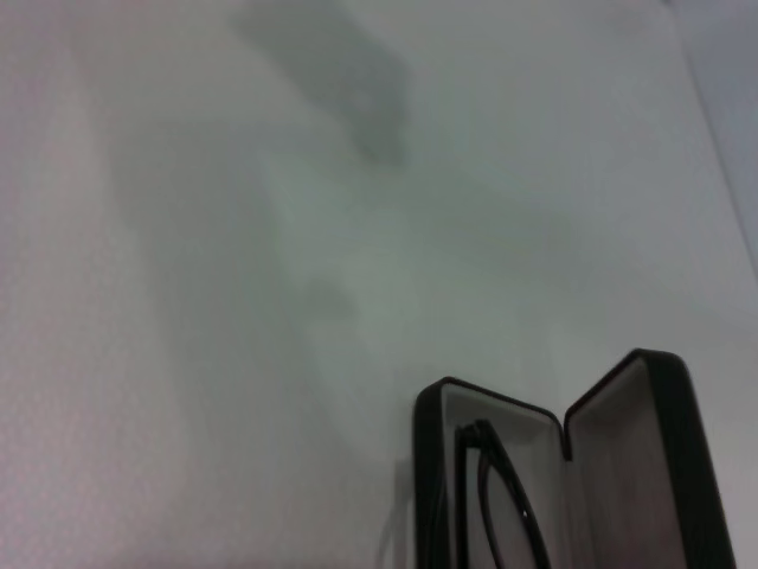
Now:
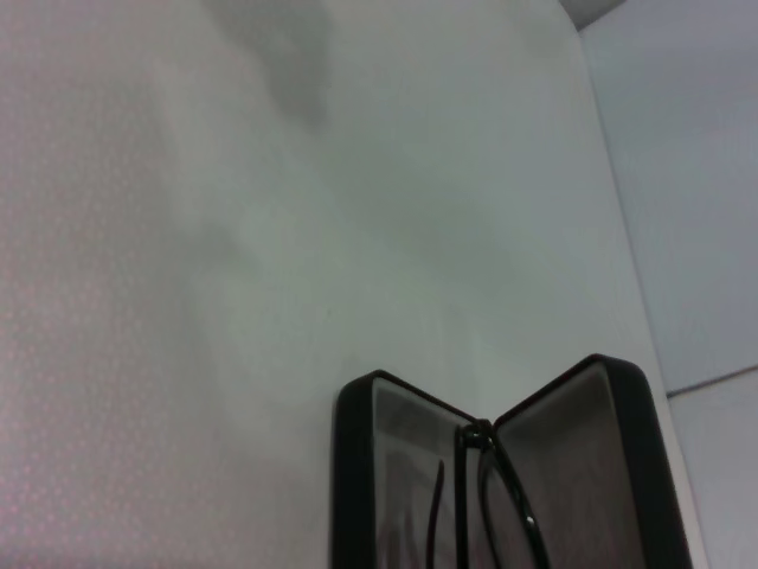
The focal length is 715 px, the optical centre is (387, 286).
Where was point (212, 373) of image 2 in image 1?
[299, 398]
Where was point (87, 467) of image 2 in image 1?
[209, 476]
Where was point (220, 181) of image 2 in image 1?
[296, 244]
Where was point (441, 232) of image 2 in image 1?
[508, 247]
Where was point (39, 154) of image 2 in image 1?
[156, 252]
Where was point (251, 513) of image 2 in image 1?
[339, 504]
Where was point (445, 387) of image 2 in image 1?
[518, 386]
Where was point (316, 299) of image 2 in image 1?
[386, 326]
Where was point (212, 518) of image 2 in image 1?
[307, 509]
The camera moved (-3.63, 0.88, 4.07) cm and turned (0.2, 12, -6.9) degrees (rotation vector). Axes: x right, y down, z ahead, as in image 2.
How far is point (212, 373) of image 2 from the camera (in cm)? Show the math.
Same point in image 1: (299, 398)
Lens distortion: small
Without the rotation = (299, 398) rotated by (-0.2, -12, 6.9) degrees = (127, 385)
Shift in x = 127 - 212 = -85 px
Pixels from centre = 127 - 387 = -260 px
Depth = (focal length * move right - pixels from centre * move ahead) / shift = (715 * (-3.63) - (-260) * 4.07) / (-85) = (-2595.45 - (-1058.2)) / (-85) = -1537.25 / (-85) = 18.1 cm
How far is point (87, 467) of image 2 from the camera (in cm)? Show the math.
Same point in image 1: (209, 476)
Lens distortion: small
Without the rotation = (209, 476) rotated by (-0.2, -12, 6.9) degrees = (14, 460)
Shift in x = 14 - 87 = -73 px
Pixels from centre = 14 - 387 = -373 px
Depth = (focal length * move right - pixels from centre * move ahead) / shift = (715 * (-3.63) - (-373) * 4.07) / (-73) = (-2595.45 - (-1518.11)) / (-73) = -1077.34 / (-73) = 14.8 cm
